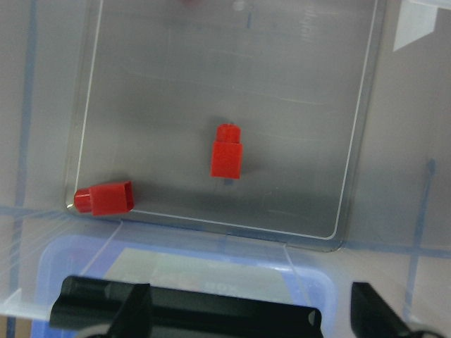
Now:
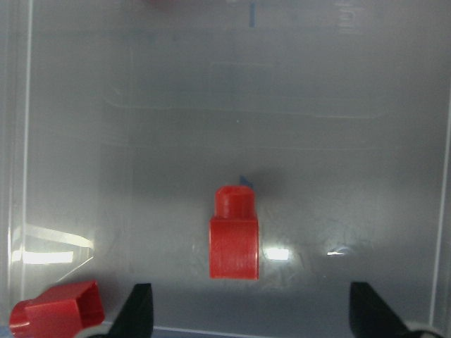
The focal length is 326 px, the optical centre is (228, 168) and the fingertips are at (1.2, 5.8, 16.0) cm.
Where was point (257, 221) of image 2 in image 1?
[242, 145]
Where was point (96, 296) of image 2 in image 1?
[130, 190]
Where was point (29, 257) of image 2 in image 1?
[83, 163]
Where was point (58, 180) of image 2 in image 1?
[110, 113]
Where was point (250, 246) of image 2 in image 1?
[237, 158]
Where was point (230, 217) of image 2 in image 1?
[226, 141]
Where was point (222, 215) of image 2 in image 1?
[221, 139]
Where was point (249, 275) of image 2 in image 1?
[235, 176]
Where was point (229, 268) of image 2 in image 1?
[223, 170]
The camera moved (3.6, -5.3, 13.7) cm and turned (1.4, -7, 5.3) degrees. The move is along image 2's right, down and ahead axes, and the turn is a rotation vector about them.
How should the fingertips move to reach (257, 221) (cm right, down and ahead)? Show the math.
Same point in image 1: (242, 145)
Lens distortion: small
Without the rotation = (242, 145) rotated by (-1.4, 7, -5.3) degrees = (280, 150)
Shift in y = 150 - 221 = -71 px
Pixels from centre = 150 - 168 = -18 px
Depth = (focal length · move down - pixels from centre · move ahead) / shift = (326 · (-5.3) - (-18) · 13.7) / (-71) = (-1727.8 - (-246.6)) / (-71) = -1481.2 / (-71) = 20.9 cm
Right of the camera = (x - centre x) · depth / focal length = (257 - 228) · 20.9 / 326 = 1.9 cm
Down from the camera = (y - centre y) · depth / focal length = (221 - 168) · 20.9 / 326 = 3.4 cm
From the fingertips = (right, down, depth) - fingertips = (1.9, 3.4, 20.9) - (1.2, 5.8, 16.0) = (0.7, -2.4, 4.9) cm
Would the fingertips close on that exact spot? no
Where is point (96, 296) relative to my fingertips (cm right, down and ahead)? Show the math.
Same point in image 1: (130, 190)
Lens distortion: small
Without the rotation = (130, 190) rotated by (-1.4, 7, -5.3) degrees = (175, 204)
Shift in y = 204 - 296 = -92 px
Pixels from centre = 204 - 168 = 36 px
Depth = (focal length · move down - pixels from centre · move ahead) / shift = (326 · (-5.3) - 36 · 13.7) / (-92) = (-1727.8 - 493.2) / (-92) = -2221 / (-92) = 24.1 cm
Right of the camera = (x - centre x) · depth / focal length = (96 - 228) · 24.1 / 326 = -9.8 cm
Down from the camera = (y - centre y) · depth / focal length = (296 - 168) · 24.1 / 326 = 9.5 cm
From the fingertips = (right, down, depth) - fingertips = (-9.8, 9.5, 24.1) - (1.2, 5.8, 16.0) = (-11.0, 3.7, 8.1) cm
Would the fingertips close on that exact spot? no
